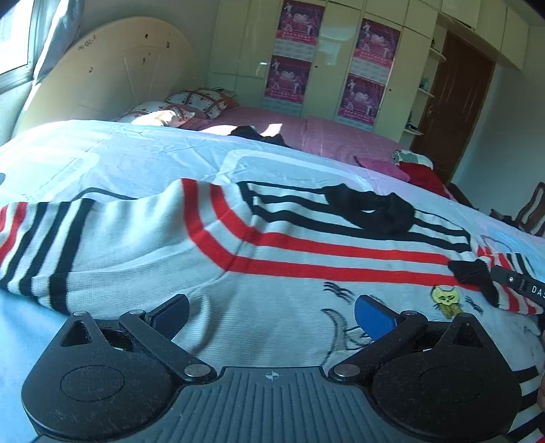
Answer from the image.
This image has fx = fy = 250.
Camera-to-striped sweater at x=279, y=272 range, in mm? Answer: 203 mm
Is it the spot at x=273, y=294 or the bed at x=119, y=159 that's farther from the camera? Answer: The bed at x=119, y=159
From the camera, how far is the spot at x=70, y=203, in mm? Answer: 198 mm
